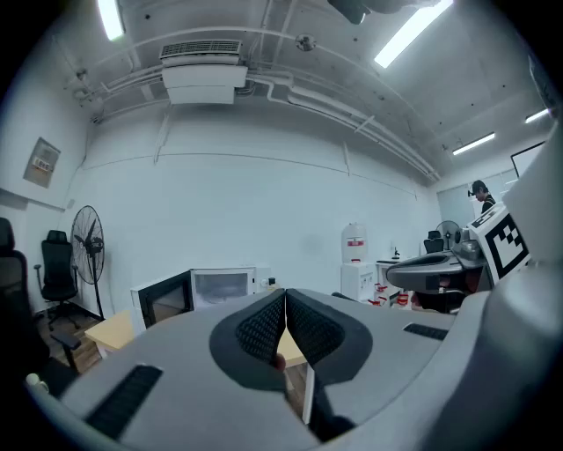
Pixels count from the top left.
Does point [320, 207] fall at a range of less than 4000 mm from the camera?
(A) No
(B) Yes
(B) Yes
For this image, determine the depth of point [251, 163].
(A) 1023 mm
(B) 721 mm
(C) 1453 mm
(C) 1453 mm
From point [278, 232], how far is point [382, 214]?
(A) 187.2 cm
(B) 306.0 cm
(A) 187.2 cm
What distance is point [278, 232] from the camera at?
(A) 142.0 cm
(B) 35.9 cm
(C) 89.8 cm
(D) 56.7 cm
(A) 142.0 cm
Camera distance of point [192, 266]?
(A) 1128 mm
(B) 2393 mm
(A) 1128 mm
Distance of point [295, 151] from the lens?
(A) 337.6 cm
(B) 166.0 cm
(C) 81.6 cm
(B) 166.0 cm
